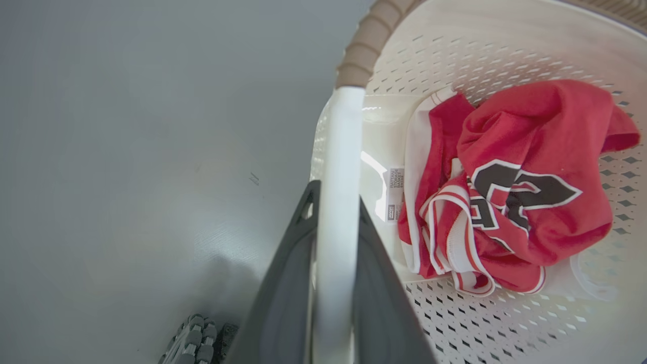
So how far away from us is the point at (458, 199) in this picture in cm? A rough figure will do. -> Around 18 centimetres
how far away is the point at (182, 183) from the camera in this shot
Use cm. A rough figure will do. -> Around 25 centimetres
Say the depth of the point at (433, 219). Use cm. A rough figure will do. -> Around 19 centimetres
